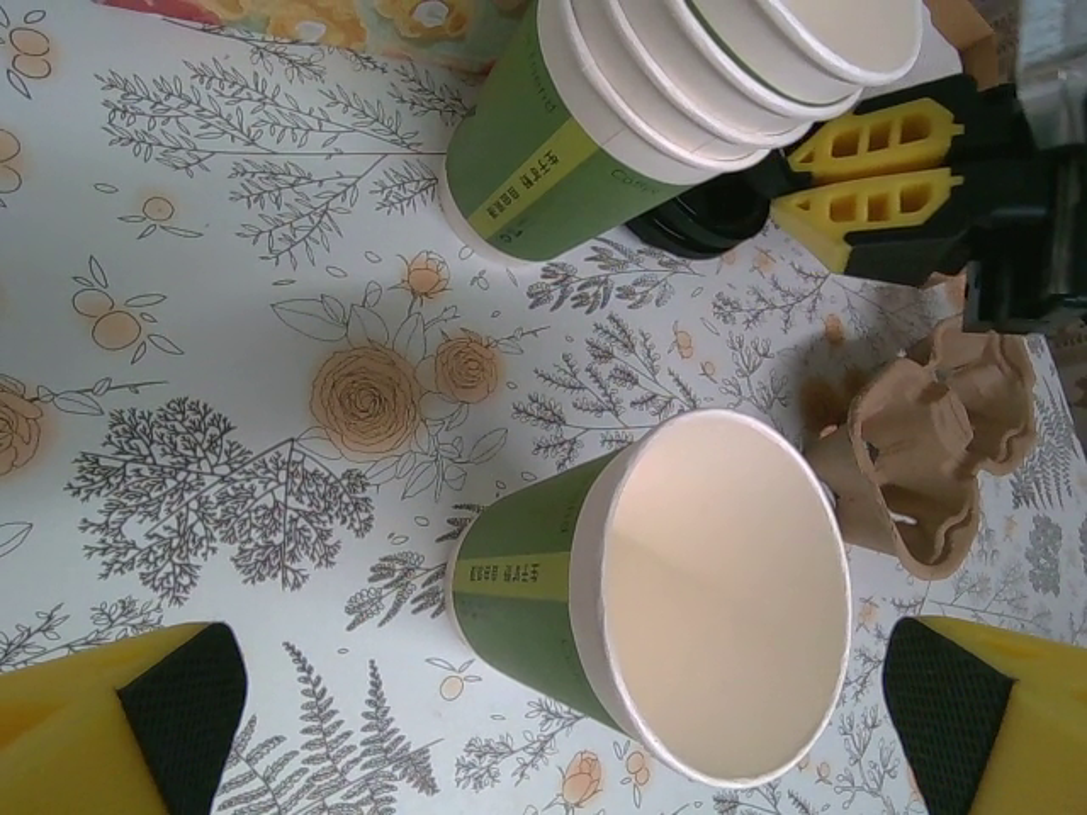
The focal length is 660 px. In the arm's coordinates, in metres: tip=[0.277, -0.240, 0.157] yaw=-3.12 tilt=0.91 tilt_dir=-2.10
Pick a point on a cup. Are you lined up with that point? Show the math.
Cup: pixel (658, 586)
Going straight down, the gripper lands at: (312, 626)
Offset right in the image ≈ 0.110 m
Offset up in the image ≈ 0.012 m
Image right, in the arm's axes = (cos(yaw), sin(yaw)) = (cos(-3.12), sin(-3.12)) = (-1.000, -0.022)
Image up, in the arm's axes = (-sin(yaw), cos(yaw)) = (0.022, -1.000)
Move = offset right · image right + offset up · image up = 0.110 · (-1.000, -0.022) + 0.012 · (0.022, -1.000) = (-0.110, -0.014) m
Target = tip + move = (0.277, -0.240) + (-0.110, -0.014) = (0.167, -0.254) m
Distance to move = √((-0.110)² + (-0.014)²) = 0.111 m
Lined up (within 0.02 m)? 0.111 ≥ 0.02, so no
